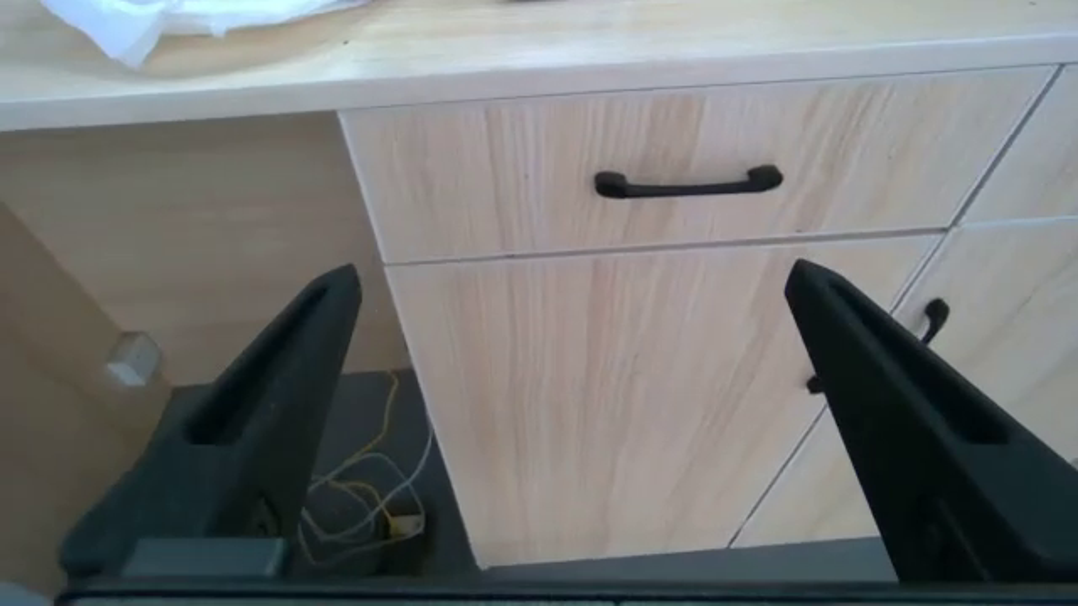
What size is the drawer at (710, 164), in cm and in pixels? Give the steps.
True size: about 46.8 cm
Opposite edges: (364, 187), (1001, 145)
Apparent size = sqrt((1001 - 364)^2 + (187 - 145)^2) = 638 px
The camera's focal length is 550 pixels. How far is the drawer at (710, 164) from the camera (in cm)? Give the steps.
Distance from the camera = focal length * true size / apparent size = 550 * 46.8 / 638 = 40.3 cm
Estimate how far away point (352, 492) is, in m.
1.12
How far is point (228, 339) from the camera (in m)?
1.14
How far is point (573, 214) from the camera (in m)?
0.41
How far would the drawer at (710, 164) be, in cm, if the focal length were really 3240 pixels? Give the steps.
Distance from the camera = focal length * true size / apparent size = 3240 * 46.8 / 638 = 237.7 cm
